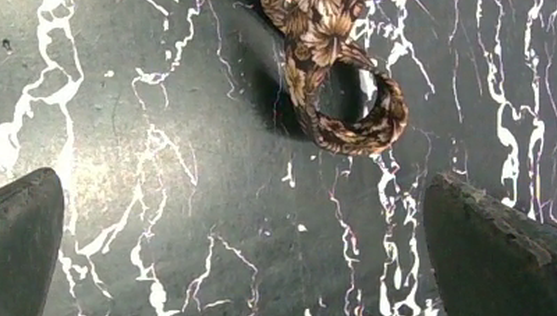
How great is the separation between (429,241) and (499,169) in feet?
1.194

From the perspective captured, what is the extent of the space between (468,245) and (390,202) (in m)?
0.295

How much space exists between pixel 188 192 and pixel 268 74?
0.080m

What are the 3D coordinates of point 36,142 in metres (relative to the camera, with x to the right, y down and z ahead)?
(-0.109, -0.007, 0.266)

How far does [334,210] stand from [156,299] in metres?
0.126

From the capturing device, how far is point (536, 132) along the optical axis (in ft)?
1.681

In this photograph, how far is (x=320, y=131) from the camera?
1.105ft

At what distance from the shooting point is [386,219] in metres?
0.414

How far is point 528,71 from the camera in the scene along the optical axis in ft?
1.617

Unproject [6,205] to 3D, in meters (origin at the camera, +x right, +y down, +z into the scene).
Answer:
(-0.053, 0.009, 0.115)

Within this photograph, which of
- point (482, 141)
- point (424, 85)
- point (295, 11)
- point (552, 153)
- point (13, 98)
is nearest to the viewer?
point (13, 98)

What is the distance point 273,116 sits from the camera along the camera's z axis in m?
0.344

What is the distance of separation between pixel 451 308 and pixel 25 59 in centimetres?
20.8

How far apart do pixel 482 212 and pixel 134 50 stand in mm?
212

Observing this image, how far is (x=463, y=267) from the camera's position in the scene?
0.415 ft

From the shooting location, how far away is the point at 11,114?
10.15 inches

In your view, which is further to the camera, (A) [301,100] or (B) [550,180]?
(B) [550,180]

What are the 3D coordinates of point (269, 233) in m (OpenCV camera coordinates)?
(-0.006, 0.043, 0.355)

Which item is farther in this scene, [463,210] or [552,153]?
[552,153]

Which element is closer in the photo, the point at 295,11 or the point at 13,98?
the point at 13,98

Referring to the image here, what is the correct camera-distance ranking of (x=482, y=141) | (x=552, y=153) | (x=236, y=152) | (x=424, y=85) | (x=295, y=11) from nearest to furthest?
(x=295, y=11) < (x=236, y=152) < (x=424, y=85) < (x=482, y=141) < (x=552, y=153)

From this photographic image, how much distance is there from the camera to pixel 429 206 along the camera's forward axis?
0.486 ft

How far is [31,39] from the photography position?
258 millimetres
